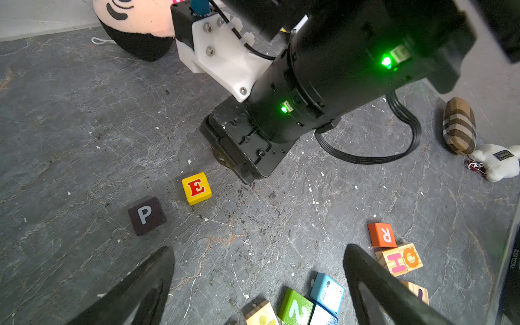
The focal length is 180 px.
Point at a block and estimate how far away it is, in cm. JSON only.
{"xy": [197, 191], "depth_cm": 22.3}
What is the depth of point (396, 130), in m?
0.38
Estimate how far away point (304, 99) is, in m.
0.10
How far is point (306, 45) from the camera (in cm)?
8.9
